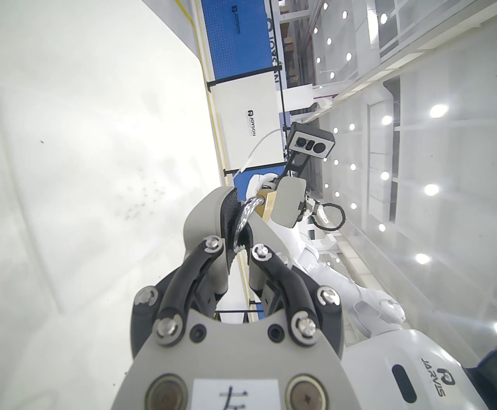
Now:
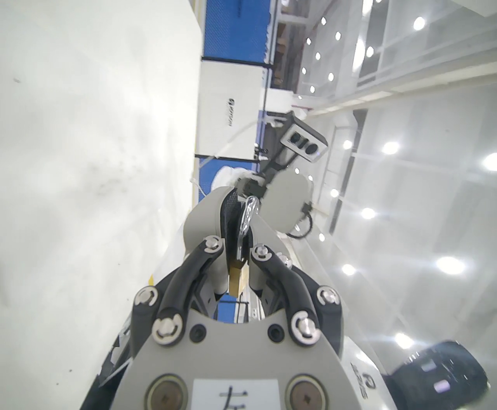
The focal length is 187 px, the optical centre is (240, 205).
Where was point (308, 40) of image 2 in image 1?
[315, 29]
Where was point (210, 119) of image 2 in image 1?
[235, 134]
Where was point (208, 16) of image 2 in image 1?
[212, 42]
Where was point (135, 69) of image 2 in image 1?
[140, 110]
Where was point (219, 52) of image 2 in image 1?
[229, 71]
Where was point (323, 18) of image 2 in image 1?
[324, 4]
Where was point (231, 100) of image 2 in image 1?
[250, 111]
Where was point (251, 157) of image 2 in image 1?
[282, 160]
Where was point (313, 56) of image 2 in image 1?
[324, 42]
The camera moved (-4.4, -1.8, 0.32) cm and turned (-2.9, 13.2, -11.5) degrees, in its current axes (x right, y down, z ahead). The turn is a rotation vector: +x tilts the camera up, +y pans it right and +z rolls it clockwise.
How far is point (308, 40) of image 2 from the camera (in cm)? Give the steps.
In image 1: (315, 29)
Lens distortion: too large to triangulate
Depth ≈ 486.2 cm
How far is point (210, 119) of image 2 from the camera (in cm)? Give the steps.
In image 1: (235, 134)
Lens distortion: small
Without the rotation = (235, 134) rotated by (2.9, -13.2, 11.5) degrees = (207, 117)
Shift in x = 207 − 210 = -3 px, too small to triangulate
Depth ≈ 278.0 cm
